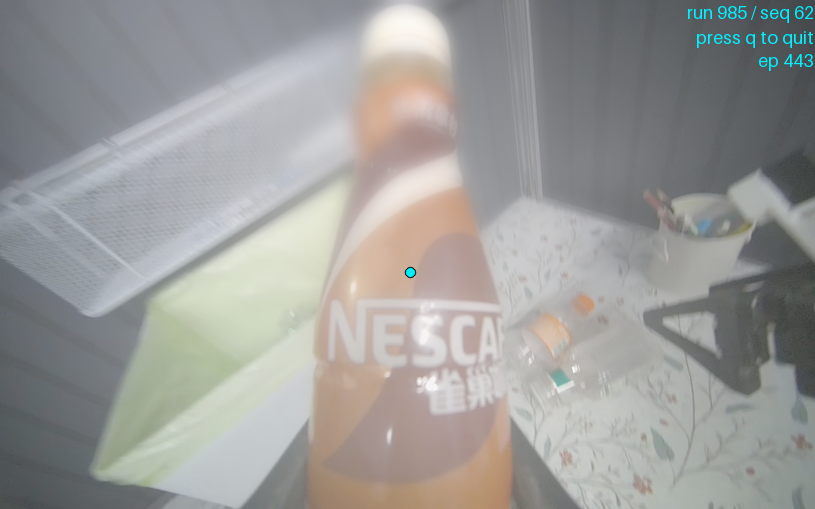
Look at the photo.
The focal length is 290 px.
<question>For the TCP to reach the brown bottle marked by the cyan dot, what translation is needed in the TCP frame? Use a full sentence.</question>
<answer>I can touch the brown bottle marked by the cyan dot with my fingertips by moving 0.001m to the right, 0.056m up and 0.007m back.</answer>
